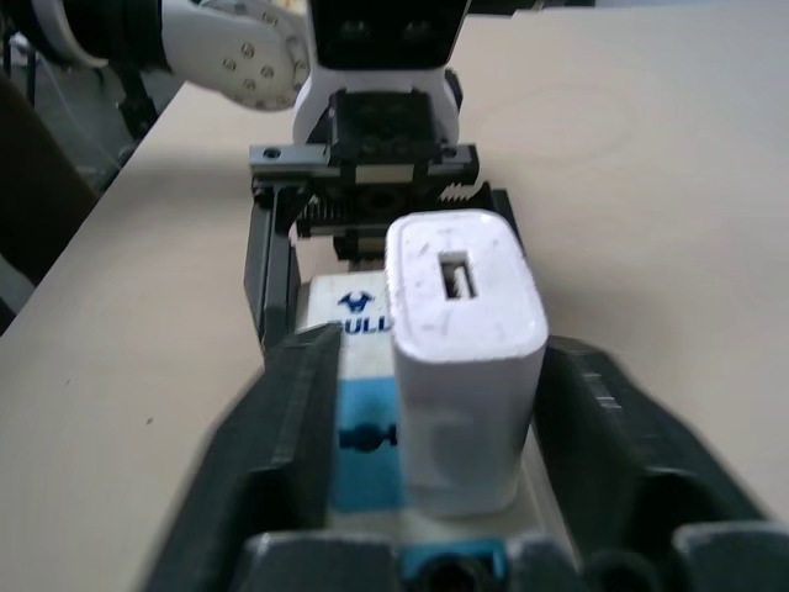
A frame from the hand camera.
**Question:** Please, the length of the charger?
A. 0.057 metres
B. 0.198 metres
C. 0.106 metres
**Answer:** A

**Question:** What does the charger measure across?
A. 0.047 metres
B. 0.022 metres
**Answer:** B

